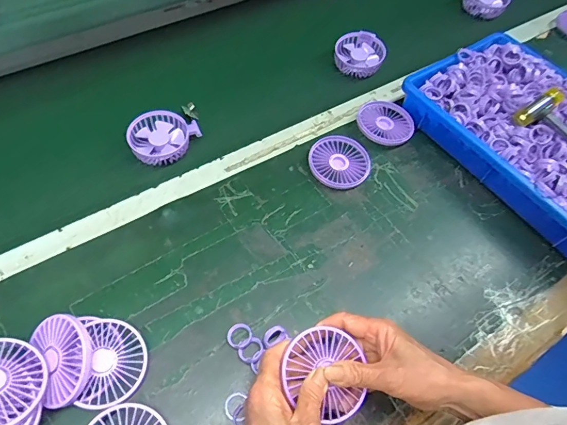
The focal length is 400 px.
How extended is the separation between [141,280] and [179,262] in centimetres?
5.0

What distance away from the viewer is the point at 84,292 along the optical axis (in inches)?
18.11

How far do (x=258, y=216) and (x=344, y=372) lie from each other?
23.2 centimetres

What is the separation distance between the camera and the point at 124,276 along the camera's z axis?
1.559 feet

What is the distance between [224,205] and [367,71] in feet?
1.231

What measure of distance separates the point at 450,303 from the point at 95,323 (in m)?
0.417

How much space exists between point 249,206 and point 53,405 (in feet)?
1.022

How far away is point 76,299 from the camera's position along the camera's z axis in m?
0.454

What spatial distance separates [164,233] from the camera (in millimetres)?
508

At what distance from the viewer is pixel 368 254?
1.733ft

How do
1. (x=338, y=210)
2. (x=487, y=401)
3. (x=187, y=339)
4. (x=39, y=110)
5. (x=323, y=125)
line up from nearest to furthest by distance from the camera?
1. (x=487, y=401)
2. (x=187, y=339)
3. (x=338, y=210)
4. (x=323, y=125)
5. (x=39, y=110)

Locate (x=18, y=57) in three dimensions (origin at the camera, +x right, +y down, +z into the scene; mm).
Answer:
(-483, -282, 708)

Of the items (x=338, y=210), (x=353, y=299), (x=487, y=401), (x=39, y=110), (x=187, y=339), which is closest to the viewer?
(x=487, y=401)

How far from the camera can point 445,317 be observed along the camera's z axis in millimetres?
500

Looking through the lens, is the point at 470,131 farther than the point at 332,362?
Yes

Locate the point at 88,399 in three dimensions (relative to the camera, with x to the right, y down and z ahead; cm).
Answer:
(-19.5, 18.8, 39.3)

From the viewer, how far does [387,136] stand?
61.9cm

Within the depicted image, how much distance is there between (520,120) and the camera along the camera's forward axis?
0.592 m

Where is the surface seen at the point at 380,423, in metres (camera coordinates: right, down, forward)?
(0.101, 0.221, 0.429)

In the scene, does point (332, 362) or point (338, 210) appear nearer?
point (332, 362)

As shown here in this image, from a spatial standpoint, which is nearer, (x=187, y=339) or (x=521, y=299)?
(x=187, y=339)

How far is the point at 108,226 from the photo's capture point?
20.15 inches

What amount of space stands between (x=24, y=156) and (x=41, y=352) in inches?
21.84
